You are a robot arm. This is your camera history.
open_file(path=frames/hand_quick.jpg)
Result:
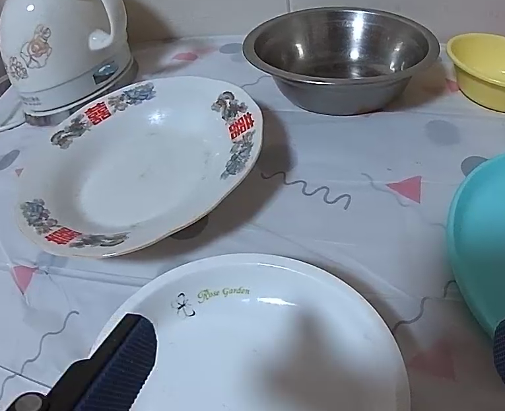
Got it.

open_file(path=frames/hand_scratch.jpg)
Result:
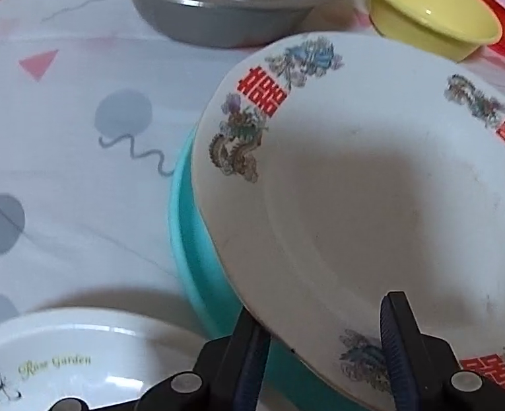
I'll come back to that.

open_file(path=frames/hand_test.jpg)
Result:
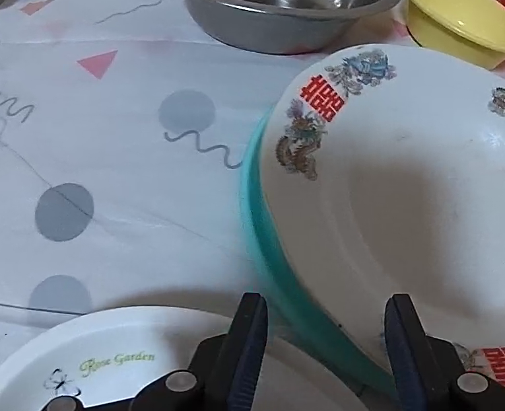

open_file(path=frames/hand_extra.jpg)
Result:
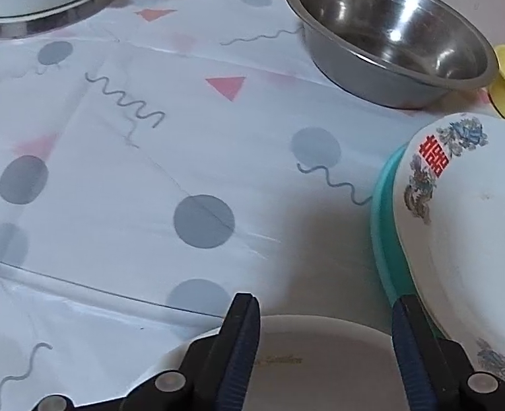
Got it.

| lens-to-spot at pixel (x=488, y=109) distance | 30.6 centimeters |
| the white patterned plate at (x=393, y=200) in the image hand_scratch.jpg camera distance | 18.5 centimeters |
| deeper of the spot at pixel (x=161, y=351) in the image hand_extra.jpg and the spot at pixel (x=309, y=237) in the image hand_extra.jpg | the spot at pixel (x=309, y=237) in the image hand_extra.jpg |
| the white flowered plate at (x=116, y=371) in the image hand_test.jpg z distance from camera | 13.4 centimeters |
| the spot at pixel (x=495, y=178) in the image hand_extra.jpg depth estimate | 22.7 centimeters |
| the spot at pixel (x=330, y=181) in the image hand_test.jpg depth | 17.8 centimeters |
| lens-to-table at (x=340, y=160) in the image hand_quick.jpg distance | 29.6 centimeters |
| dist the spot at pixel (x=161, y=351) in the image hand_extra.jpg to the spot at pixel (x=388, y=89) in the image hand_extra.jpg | 20.9 centimeters |
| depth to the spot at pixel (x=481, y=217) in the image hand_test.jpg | 18.8 centimeters |
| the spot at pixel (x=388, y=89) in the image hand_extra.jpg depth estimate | 25.0 centimeters |
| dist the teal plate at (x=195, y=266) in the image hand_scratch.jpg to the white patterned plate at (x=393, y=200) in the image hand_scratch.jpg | 9.8 centimeters |
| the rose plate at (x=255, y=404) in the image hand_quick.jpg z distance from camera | 18.1 centimeters |
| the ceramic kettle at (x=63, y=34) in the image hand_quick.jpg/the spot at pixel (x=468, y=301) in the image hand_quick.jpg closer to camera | the spot at pixel (x=468, y=301) in the image hand_quick.jpg |
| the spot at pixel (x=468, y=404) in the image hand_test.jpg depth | 6.4 centimeters |
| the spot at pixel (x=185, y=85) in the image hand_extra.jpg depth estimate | 25.6 centimeters |
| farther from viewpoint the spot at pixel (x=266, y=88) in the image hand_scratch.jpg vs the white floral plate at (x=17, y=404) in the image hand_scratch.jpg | the spot at pixel (x=266, y=88) in the image hand_scratch.jpg |
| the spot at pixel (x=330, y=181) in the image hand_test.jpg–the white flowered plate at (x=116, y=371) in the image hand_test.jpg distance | 12.0 centimeters |
